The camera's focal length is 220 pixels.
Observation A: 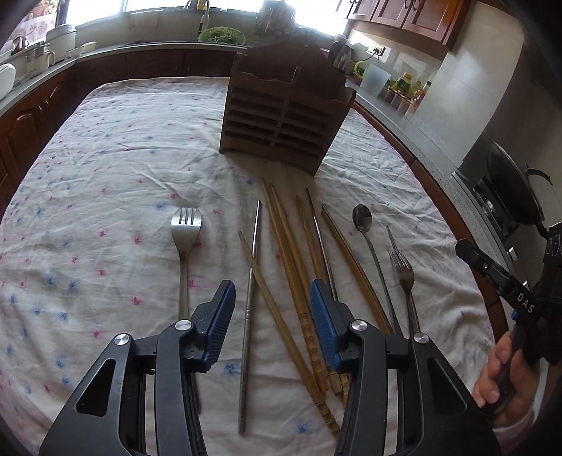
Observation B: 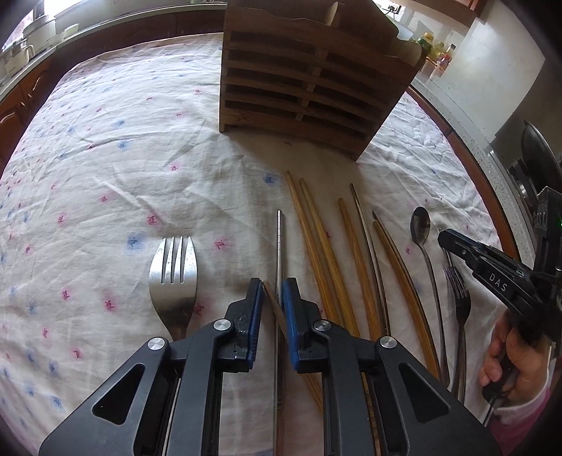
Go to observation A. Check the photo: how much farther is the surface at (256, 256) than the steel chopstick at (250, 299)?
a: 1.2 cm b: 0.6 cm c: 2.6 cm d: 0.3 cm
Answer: c
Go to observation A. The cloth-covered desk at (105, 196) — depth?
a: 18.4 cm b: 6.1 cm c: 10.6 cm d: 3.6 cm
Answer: a
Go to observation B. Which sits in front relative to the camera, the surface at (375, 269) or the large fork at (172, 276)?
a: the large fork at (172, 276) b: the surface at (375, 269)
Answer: a
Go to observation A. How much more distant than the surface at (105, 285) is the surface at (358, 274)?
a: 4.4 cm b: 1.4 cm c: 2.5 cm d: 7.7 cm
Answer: d
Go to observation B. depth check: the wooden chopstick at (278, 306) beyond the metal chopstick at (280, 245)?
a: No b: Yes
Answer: a
